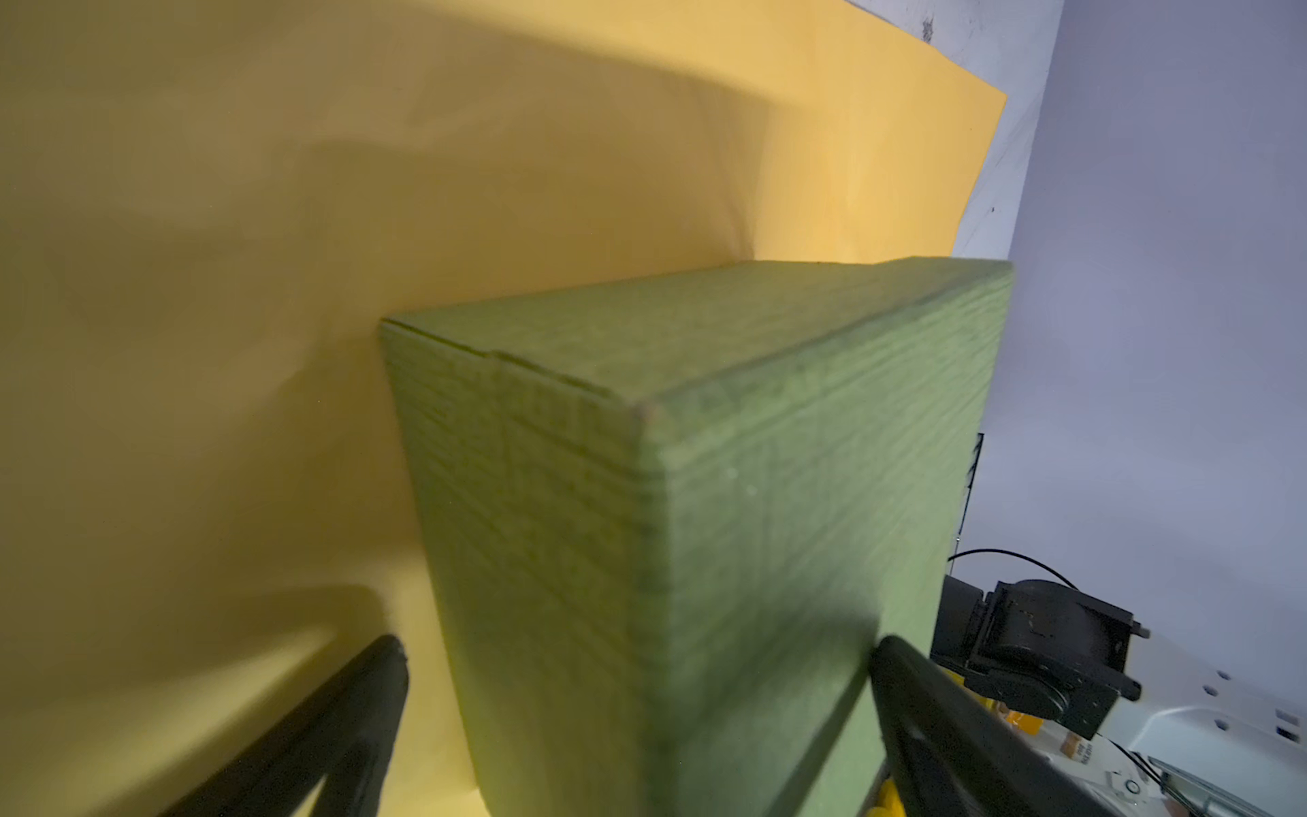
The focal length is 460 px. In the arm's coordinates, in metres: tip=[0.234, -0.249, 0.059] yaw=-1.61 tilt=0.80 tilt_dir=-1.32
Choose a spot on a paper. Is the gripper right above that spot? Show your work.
Paper: pixel (283, 171)
Going straight down, the gripper lands at: (644, 663)
Gap right in the picture ≈ -0.040 m
Gap up in the picture ≈ 0.088 m
Picture right, in the arm's axes = (cos(yaw), sin(yaw)) = (cos(-1.61), sin(-1.61)) = (-0.039, -0.999)
Picture up, in the arm's axes = (-sin(yaw), cos(yaw)) = (0.999, -0.039)
Move = gap right · picture right + gap up · picture up = -0.040 · (-0.039, -0.999) + 0.088 · (0.999, -0.039) = (0.089, 0.037) m
New position = tip + move = (0.234, -0.249) + (0.089, 0.037) = (0.323, -0.212) m
Length of the move = √(0.089² + 0.037²) = 0.096 m
Lined up (within 0.02 m)? 0.096 ≥ 0.02, so no
